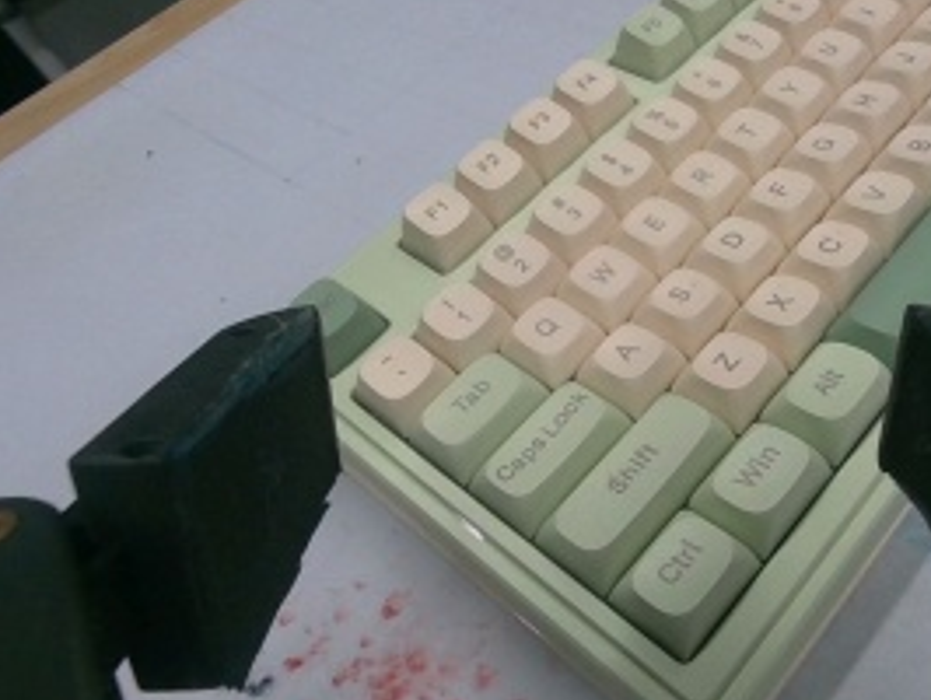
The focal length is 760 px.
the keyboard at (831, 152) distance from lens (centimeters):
18.1
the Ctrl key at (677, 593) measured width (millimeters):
23
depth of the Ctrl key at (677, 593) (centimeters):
13.0
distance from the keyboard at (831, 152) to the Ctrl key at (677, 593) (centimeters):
11.4
